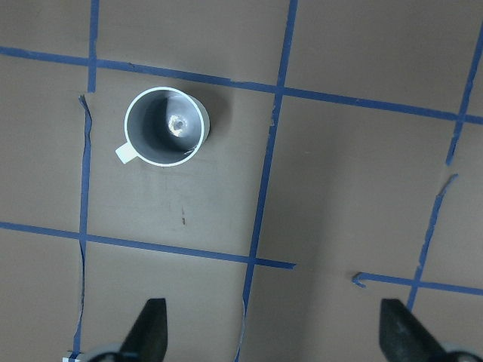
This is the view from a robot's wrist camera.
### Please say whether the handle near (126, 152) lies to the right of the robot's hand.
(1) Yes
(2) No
(2)

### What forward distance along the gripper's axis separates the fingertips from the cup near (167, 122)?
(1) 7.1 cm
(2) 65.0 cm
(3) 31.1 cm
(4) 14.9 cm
(3)

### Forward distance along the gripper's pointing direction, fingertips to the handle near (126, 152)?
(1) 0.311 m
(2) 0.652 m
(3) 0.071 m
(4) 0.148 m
(1)

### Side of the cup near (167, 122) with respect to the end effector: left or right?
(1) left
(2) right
(1)

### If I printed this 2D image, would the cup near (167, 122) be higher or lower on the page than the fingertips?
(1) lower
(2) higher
(2)

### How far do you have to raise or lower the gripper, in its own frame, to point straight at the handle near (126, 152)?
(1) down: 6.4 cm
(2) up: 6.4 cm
(2)

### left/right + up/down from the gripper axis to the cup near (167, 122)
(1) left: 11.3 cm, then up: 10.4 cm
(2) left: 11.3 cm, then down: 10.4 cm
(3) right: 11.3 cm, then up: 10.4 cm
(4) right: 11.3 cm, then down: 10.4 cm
(1)

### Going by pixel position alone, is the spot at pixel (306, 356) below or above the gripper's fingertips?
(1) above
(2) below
(2)

